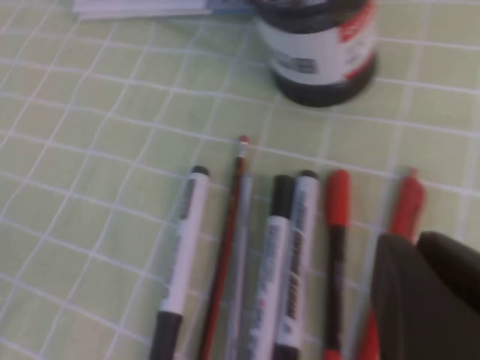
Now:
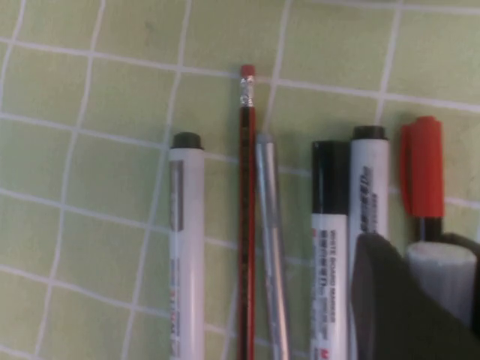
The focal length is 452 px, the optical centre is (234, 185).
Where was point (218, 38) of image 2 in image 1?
[231, 123]
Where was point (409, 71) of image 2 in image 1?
[336, 148]
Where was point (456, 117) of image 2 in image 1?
[359, 174]
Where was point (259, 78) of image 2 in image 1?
[250, 145]
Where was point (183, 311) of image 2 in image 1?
[177, 270]
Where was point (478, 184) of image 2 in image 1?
[369, 212]
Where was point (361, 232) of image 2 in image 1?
[295, 228]
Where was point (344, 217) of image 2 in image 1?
[287, 219]
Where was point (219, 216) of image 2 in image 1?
[211, 220]
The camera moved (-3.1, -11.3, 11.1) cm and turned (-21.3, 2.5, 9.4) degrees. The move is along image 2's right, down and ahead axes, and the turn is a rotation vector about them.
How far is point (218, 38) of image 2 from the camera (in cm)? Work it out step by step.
Match in image 1: (231, 123)
Lens distortion: small
Without the rotation = (231, 123) rotated by (21.3, -2.5, -9.4) degrees = (183, -63)
Shift in y = -63 - 38 = -101 px
Pixels from centre = -63 - 185 = -248 px
Depth = (focal length · move down - pixels from centre · move ahead) / shift = (452 · (-11.3) - (-248) · 11.1) / (-101) = (-5107.6 - (-2752.8)) / (-101) = -2354.8 / (-101) = 23.3 cm
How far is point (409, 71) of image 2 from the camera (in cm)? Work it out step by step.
Match in image 1: (336, 148)
Lens distortion: small
Without the rotation = (336, 148) rotated by (21.3, -2.5, -9.4) degrees = (303, -51)
Shift in y = -51 - 71 = -122 px
Pixels from centre = -51 - 185 = -236 px
Depth = (focal length · move down - pixels from centre · move ahead) / shift = (452 · (-11.3) - (-236) · 11.1) / (-122) = (-5107.6 - (-2619.6)) / (-122) = -2488 / (-122) = 20.4 cm
